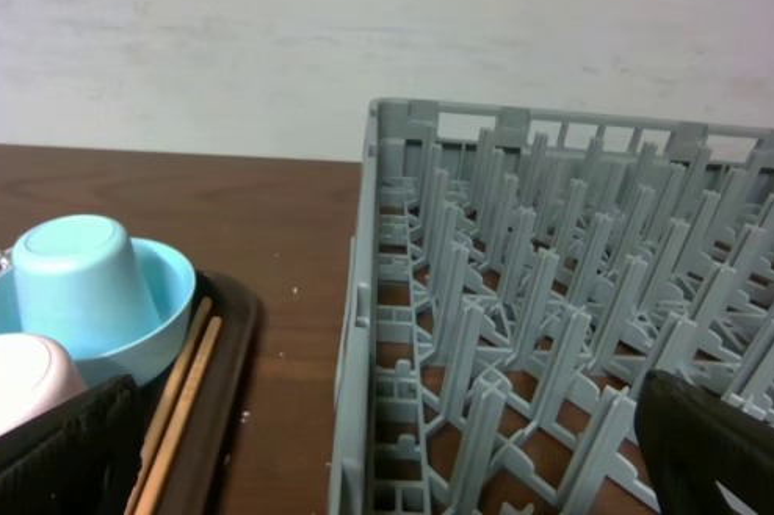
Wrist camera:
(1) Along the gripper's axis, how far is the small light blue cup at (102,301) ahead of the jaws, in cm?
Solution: 15 centimetres
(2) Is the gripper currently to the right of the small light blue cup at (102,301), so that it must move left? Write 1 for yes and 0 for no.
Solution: 1
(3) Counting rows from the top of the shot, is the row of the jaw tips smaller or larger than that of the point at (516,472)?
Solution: smaller
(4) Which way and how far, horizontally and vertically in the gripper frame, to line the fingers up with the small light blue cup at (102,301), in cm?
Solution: 15 centimetres left, 7 centimetres down
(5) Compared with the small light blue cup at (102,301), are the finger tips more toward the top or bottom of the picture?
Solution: bottom
